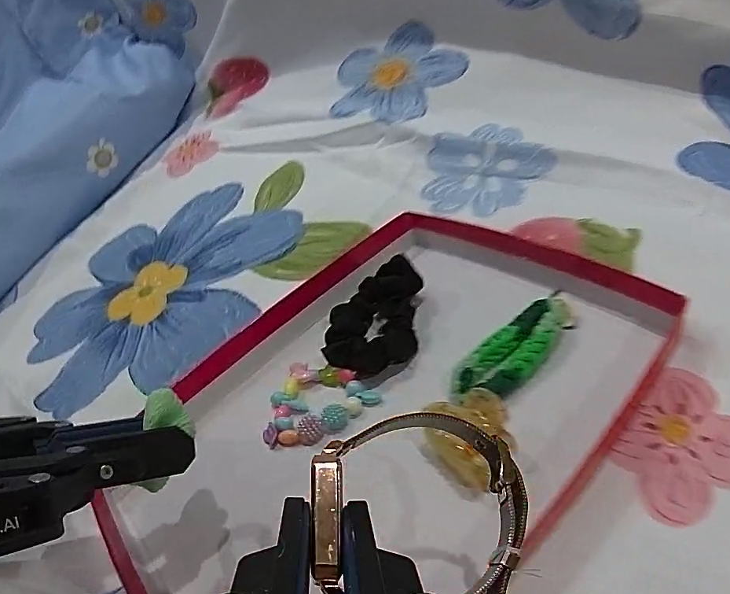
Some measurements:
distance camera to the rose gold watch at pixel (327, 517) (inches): 4
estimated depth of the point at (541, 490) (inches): 7
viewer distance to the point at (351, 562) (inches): 3
